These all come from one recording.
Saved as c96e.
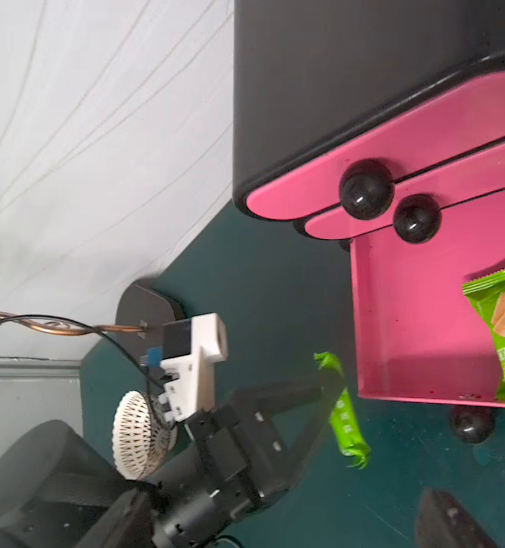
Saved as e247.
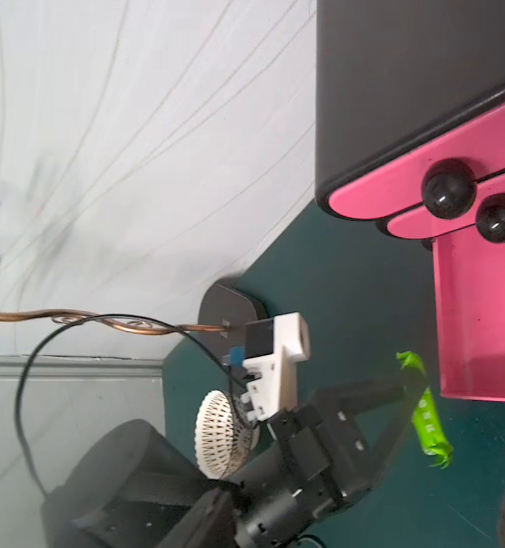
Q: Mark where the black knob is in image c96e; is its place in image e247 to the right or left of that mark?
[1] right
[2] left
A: [1] right
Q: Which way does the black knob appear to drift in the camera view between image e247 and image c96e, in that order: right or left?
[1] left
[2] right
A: [1] left
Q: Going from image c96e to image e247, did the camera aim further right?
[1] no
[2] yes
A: [1] no
